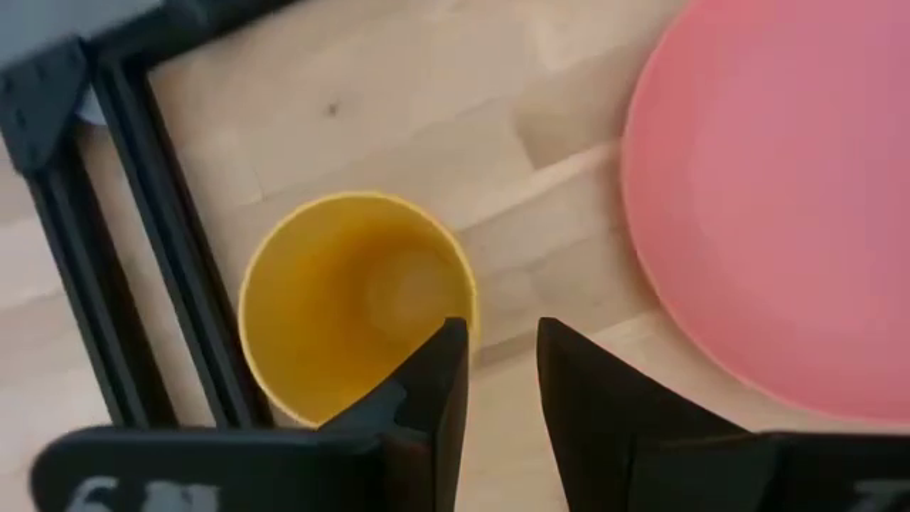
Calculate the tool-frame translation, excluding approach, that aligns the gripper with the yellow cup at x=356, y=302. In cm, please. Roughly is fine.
Move the gripper 6 centimeters to the left and 4 centimeters down.
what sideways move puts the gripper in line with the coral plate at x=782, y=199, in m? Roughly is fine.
0.16 meters to the right, approximately.
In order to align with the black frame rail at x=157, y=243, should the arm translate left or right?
Easy: left.
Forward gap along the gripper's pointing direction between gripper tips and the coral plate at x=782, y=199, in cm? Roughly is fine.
About 14 centimeters along the axis.
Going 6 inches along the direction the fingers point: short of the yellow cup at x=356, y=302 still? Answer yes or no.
no
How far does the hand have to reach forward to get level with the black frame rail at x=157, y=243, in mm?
About 128 millimeters along the axis.
